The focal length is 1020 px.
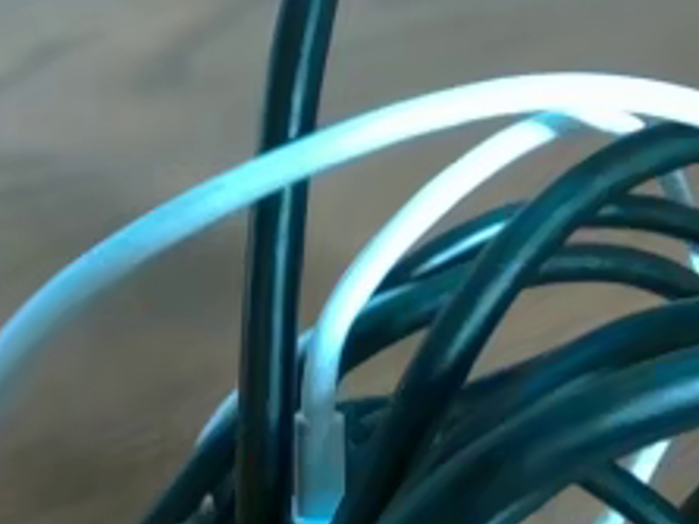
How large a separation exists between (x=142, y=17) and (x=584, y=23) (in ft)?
0.75

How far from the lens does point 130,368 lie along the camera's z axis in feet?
1.27

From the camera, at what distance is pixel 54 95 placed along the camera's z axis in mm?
458

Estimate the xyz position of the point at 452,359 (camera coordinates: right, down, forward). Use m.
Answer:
(0.010, 0.009, 0.096)

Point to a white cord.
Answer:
(108,258)

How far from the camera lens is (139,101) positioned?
1.519ft

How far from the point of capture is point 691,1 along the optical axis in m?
0.56

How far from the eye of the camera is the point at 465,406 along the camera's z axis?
0.10 m

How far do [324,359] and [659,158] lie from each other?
41 millimetres

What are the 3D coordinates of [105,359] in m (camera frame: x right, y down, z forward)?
(-0.094, 0.037, 0.386)

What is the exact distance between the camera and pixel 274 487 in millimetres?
97

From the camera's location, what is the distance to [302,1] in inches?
3.85

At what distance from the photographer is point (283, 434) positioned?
9.8 cm
